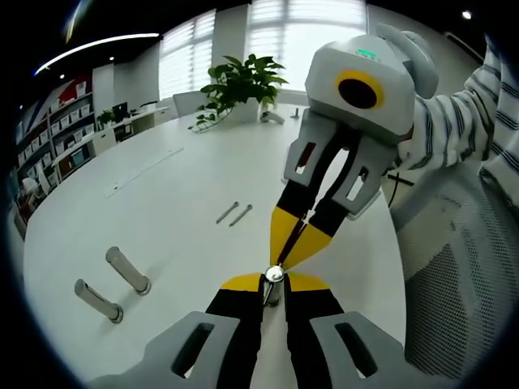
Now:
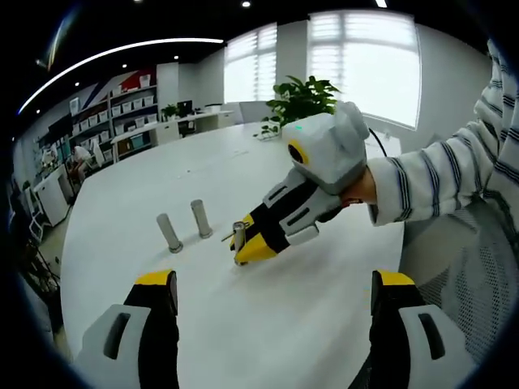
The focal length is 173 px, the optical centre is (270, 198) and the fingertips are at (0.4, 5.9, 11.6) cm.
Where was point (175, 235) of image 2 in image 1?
[105, 301]
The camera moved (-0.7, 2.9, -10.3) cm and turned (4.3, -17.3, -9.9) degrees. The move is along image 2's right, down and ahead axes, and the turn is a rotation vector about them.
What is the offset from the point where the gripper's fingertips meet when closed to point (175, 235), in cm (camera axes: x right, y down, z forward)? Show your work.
Match in image 1: (105, 301)
Lens distortion: too large to triangulate
Depth by eye ≈ 23.1 cm
Right of the camera ≈ -14.7 cm
Down from the camera ≈ 5.7 cm
Offset = (right, down, depth) - fingertips = (-14.7, 5.7, 23.1) - (0.4, 5.9, 11.6) = (-15.1, -0.2, 11.5) cm
Between the fingers? no
